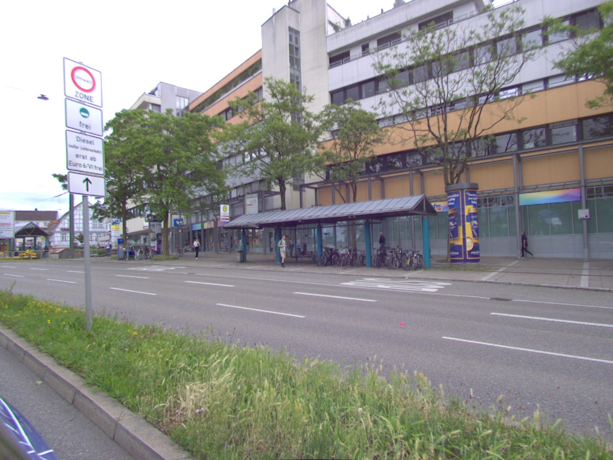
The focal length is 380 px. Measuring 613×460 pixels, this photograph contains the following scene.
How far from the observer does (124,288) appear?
14617 mm

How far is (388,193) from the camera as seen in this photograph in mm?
30743

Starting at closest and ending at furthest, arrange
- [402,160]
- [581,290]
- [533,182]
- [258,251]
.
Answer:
[581,290]
[533,182]
[402,160]
[258,251]

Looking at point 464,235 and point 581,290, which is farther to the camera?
point 464,235

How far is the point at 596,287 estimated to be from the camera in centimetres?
1242

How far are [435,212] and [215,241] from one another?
93.2 feet

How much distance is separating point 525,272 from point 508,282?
3.63 meters

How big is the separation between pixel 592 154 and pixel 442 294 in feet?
56.8

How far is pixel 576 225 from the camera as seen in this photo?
23152mm

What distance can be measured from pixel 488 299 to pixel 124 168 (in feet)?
112

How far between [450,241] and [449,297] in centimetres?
1164

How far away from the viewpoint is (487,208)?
2618cm

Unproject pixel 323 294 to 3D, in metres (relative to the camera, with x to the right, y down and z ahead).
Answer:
(0.55, 2.06, 12.56)

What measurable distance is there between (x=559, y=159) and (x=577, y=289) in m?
14.6

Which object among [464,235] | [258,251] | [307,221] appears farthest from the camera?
[258,251]

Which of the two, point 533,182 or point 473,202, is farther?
point 533,182

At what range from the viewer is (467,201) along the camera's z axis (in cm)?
1858

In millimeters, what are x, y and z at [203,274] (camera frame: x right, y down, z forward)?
(-5954, 2519, 22365)

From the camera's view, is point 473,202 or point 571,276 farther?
point 473,202

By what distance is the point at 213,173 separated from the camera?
3405cm

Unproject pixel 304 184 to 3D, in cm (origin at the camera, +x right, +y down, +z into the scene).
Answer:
(-22, -453, 3887)

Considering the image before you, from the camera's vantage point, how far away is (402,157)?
3045cm

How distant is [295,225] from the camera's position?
26.6 meters
